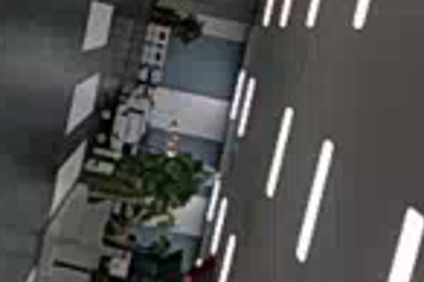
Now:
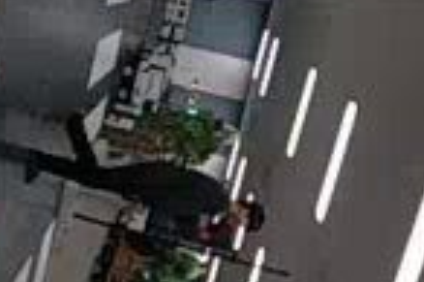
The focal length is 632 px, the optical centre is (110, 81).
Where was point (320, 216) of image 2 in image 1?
[302, 256]
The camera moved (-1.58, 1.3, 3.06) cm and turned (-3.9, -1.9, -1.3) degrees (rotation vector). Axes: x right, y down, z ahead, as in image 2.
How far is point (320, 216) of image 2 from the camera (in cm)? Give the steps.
Match in image 1: (302, 256)
Lens distortion: small
Corrected for the turn = (302, 256) rotated by (3.9, 1.9, 1.3) degrees = (318, 217)
Disparity in x = 318 - 320 = -2 px, too small to triangulate
Estimated depth ≈ 630.6 cm
